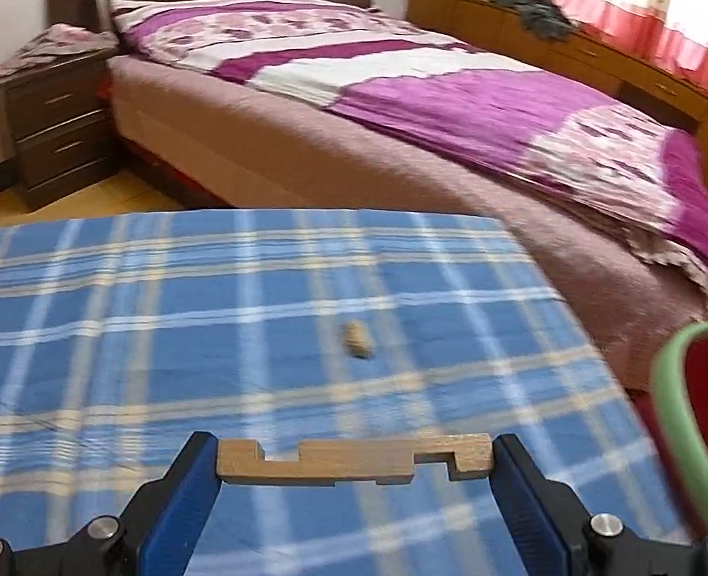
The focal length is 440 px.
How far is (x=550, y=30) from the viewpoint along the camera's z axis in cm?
236.0

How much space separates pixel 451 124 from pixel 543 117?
387 millimetres

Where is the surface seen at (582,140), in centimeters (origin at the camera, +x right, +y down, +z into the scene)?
(54.1, -36.2, 90.4)

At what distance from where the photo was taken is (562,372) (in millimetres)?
271

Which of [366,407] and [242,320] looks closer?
[366,407]

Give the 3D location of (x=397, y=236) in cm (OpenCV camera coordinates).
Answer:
(3.6, -4.3, 36.6)

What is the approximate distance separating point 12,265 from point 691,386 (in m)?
0.61

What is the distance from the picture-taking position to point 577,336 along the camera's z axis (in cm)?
30.3

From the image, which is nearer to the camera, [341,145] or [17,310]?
[17,310]

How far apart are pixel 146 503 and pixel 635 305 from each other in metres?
0.71

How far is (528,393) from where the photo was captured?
25.3 centimetres

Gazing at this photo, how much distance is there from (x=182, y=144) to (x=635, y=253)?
45.77 inches

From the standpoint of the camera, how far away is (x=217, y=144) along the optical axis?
1058mm

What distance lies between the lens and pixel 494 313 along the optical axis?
308 millimetres

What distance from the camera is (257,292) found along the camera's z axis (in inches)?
11.32

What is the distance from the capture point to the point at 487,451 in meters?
0.11

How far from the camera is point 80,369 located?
0.709 ft

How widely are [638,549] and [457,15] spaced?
3472 mm

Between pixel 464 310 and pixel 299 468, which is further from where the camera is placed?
pixel 464 310

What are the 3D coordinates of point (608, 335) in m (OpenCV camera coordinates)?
(0.417, 0.071, 0.628)

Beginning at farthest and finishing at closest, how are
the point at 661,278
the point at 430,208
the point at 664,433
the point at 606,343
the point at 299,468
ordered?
the point at 430,208 > the point at 606,343 > the point at 661,278 > the point at 664,433 > the point at 299,468

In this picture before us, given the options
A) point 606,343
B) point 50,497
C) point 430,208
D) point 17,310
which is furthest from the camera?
point 430,208

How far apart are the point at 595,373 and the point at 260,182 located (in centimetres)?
88.9
